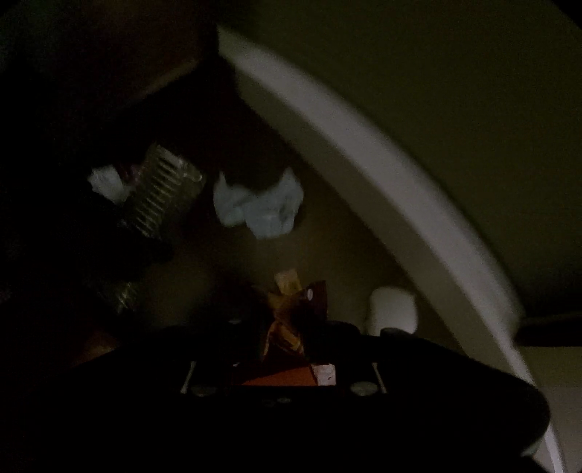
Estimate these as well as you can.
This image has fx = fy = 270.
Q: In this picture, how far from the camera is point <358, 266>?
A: Point <358, 266> has a depth from the camera of 0.314 m.
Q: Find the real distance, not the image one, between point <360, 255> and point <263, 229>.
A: Going straight from point <360, 255> to point <263, 229> covers 0.125 m.
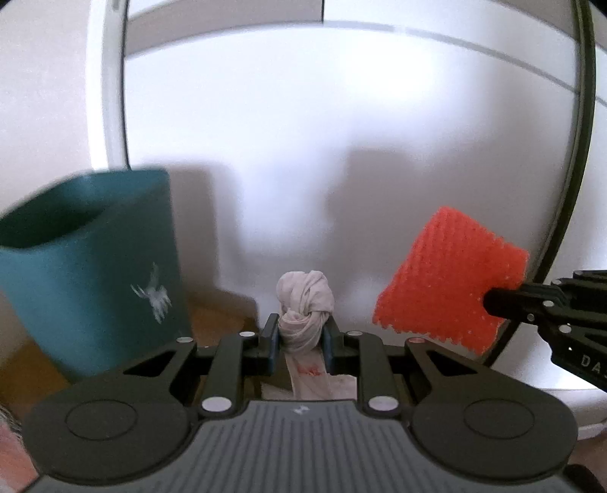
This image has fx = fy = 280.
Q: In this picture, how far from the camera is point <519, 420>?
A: Point <519, 420> has a depth from the camera of 0.043 m.
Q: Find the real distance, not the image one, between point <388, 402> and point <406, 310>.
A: Going straight from point <388, 402> to point <406, 310> covers 0.196 m.
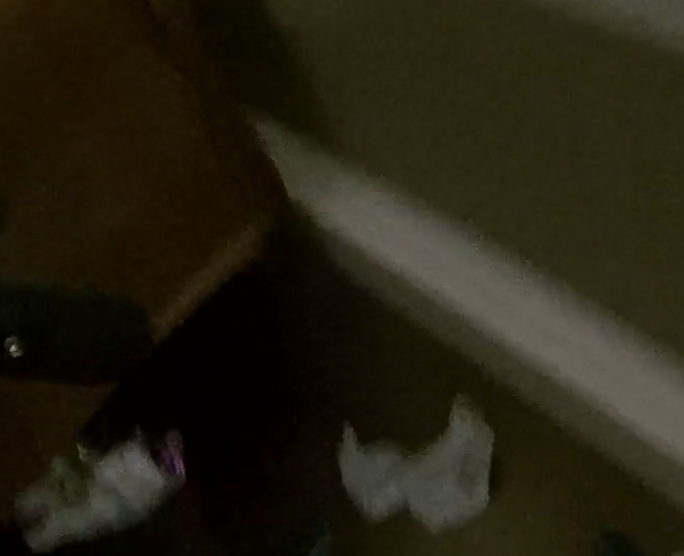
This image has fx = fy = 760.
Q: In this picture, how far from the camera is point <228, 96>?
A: Point <228, 96> has a depth from the camera of 0.594 m.
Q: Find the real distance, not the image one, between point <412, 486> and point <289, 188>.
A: Going straight from point <412, 486> to point <289, 188> covers 0.283 m.
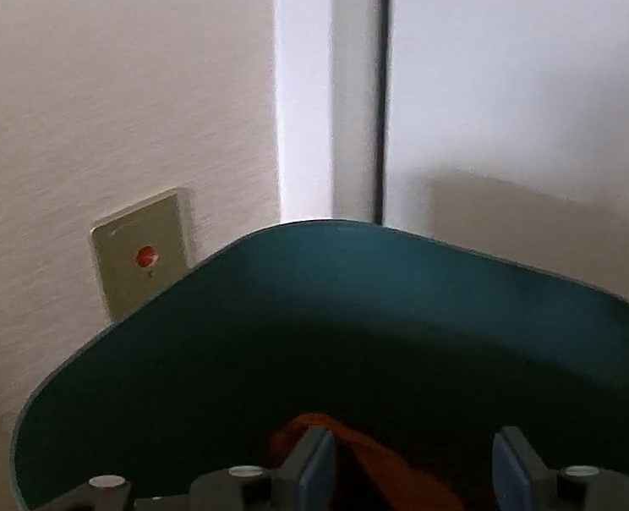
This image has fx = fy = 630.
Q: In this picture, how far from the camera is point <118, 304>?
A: Point <118, 304> has a depth from the camera of 0.520 m.
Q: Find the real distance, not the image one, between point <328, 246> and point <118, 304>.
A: Going straight from point <328, 246> to point <118, 304> covers 0.262 m.
